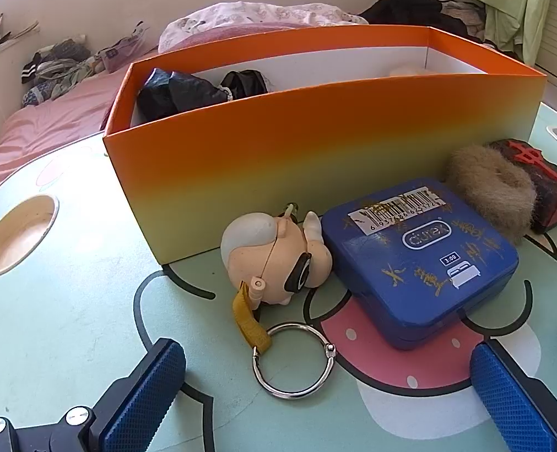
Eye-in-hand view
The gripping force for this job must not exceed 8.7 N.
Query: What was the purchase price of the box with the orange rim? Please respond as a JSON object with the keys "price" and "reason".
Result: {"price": null, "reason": "The purchase price cannot be determined from the photo."}
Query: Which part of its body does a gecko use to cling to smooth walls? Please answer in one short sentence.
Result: A gecko clings to smooth walls with the pads on its toes.
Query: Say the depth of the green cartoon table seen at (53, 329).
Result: 0.128 meters.
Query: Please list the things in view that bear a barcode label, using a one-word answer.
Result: Container
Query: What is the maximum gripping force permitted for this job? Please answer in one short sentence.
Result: The maximum permitted gripping force is 8.7 N.
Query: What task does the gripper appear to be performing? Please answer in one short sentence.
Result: The gripper appears to be approaching the small doll-head keychain in order to pick it up.
